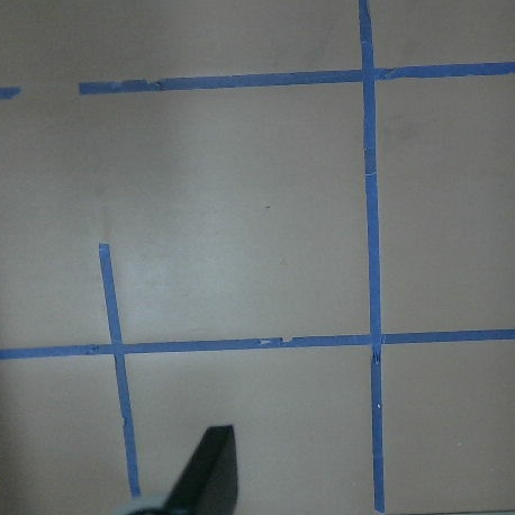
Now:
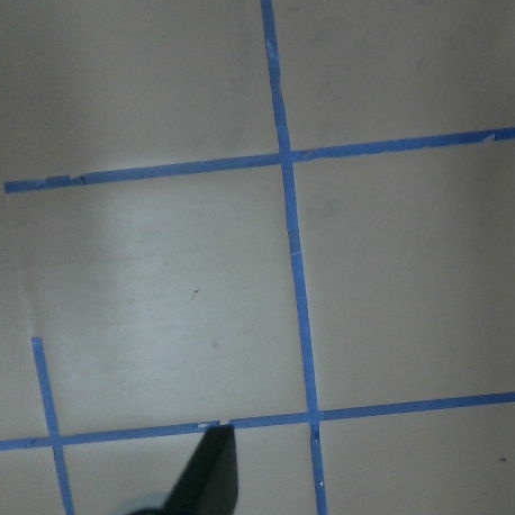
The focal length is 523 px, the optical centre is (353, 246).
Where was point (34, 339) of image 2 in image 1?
[101, 245]
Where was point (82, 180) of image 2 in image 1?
[159, 85]
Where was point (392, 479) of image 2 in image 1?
[447, 406]
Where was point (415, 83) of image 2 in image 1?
[507, 5]
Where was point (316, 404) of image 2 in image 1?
[379, 327]
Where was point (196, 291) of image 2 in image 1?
[267, 207]
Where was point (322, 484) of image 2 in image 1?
[379, 405]
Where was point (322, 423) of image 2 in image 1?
[384, 346]
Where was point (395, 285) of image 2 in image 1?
[467, 212]
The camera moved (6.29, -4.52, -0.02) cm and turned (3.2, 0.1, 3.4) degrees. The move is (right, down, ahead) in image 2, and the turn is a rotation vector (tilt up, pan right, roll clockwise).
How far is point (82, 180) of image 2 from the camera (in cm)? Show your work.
In image 1: (159, 85)
Lens distortion: small
Corrected for the turn = (159, 85) rotated by (-3.2, -0.1, -3.4) degrees = (153, 128)
Shift in x = 153 − 82 = 71 px
Pixels from centre = 153 − 353 = -200 px
Depth = (focal length × move right − pixels from centre × move ahead) / shift = (523 × 6.29 − (-200) × (-0.02)) / 71 = (3289.67 − 4) / 71 = 3285.67 / 71 = 46.3 cm
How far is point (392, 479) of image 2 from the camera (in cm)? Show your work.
In image 1: (447, 406)
Lens distortion: small
Corrected for the turn = (447, 406) rotated by (-3.2, -0.1, -3.4) degrees = (458, 432)
Shift in x = 458 − 392 = 66 px
Pixels from centre = 458 − 353 = 105 px
Depth = (focal length × move right − pixels from centre × move ahead) / shift = (523 × 6.29 − 105 × (-0.02)) / 66 = (3289.67 − (-2.1)) / 66 = 3291.77 / 66 = 49.9 cm
